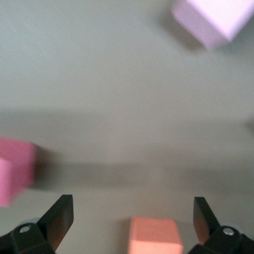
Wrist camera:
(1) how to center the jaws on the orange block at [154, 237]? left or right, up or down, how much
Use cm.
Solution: Right: 2.1cm, down: 8.4cm.
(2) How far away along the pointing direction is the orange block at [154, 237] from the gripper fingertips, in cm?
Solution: 9.0cm.
